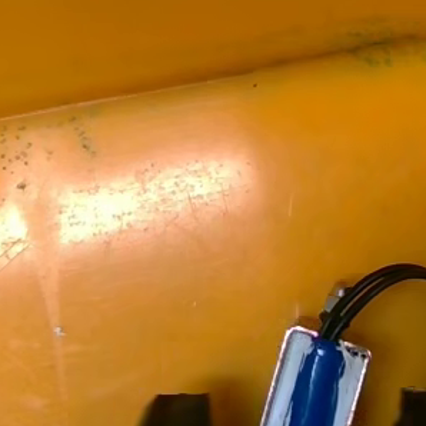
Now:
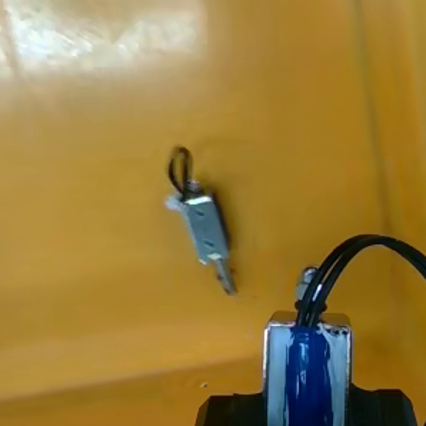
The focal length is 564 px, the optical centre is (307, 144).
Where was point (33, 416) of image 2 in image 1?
out of view
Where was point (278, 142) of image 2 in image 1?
out of view
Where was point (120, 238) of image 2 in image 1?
out of view
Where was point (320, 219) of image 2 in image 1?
out of view
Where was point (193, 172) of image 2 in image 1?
out of view
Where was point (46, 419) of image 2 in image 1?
out of view
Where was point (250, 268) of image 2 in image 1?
out of view
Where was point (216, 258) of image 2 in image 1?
out of view
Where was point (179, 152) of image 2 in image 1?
out of view
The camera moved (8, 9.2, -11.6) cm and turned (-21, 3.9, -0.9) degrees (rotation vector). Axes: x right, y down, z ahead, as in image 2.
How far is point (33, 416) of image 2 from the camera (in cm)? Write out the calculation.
Same point in image 1: out of view, so can't triangulate
Estimated depth ≈ 26.4 cm
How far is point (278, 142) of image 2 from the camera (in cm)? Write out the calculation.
Same point in image 1: out of view, so can't triangulate
Estimated depth ≈ 25.6 cm
